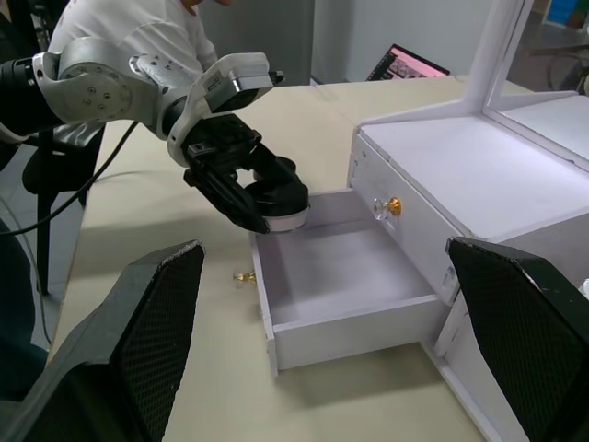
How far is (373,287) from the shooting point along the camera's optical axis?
308 mm

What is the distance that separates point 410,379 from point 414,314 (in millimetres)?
52

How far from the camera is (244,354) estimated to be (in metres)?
0.27

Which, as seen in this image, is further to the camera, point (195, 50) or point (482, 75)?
point (195, 50)

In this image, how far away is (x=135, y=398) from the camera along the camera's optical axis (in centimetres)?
6.3

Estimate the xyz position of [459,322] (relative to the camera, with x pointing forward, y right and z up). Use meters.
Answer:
(0.230, 0.104, -0.067)

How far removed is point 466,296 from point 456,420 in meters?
0.19

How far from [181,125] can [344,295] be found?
0.19 m

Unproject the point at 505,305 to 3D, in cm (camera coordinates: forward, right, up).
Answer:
(7.8, 4.5, -1.9)

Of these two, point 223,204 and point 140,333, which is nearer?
point 140,333

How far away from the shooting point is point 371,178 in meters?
0.29

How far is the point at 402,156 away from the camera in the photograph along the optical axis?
26.4 cm

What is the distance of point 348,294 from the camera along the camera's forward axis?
306 mm

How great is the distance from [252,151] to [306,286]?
0.405 ft

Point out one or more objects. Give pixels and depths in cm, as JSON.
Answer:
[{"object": "small gold knob", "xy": [244, 276], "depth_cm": 29.6}]

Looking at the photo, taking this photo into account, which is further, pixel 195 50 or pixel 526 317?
pixel 195 50

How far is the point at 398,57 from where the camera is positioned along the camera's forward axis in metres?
1.21

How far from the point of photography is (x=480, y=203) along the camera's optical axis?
216 millimetres
